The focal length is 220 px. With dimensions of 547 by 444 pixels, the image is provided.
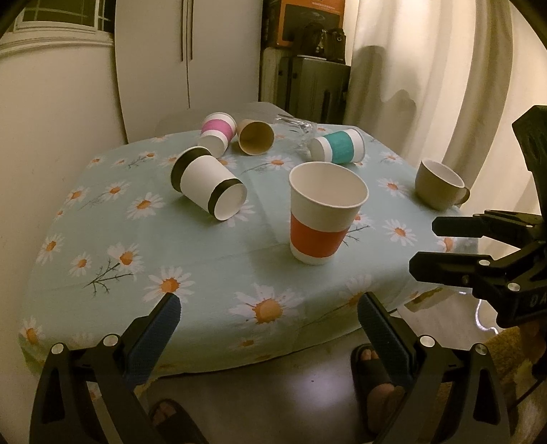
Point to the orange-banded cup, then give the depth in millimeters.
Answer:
(321,212), 175 millimeters

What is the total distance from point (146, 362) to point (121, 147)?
1.934ft

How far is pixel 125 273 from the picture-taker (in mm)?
205

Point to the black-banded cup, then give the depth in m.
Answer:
[206,185], 0.250 m

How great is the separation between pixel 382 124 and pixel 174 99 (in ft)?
4.296

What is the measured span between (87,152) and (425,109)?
5.261 ft

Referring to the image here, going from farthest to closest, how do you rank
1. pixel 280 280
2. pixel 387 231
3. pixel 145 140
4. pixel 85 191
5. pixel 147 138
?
1. pixel 147 138
2. pixel 145 140
3. pixel 85 191
4. pixel 387 231
5. pixel 280 280

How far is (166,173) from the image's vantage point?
14.25 inches

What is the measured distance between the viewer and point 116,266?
0.689 feet

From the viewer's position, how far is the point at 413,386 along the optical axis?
0.042m

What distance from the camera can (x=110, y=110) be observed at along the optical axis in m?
1.002

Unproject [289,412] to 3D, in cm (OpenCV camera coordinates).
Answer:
(4.1, 47.0, 39.8)

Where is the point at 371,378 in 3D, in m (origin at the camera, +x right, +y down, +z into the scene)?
(0.249, 0.387, 0.414)

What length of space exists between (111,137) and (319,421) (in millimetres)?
1706

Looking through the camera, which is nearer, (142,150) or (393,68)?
(142,150)

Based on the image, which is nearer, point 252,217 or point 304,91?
point 252,217

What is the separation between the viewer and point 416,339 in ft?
0.205

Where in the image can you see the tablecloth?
(197, 266)

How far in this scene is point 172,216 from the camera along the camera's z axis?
0.914 ft

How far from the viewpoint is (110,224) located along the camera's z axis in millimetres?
258
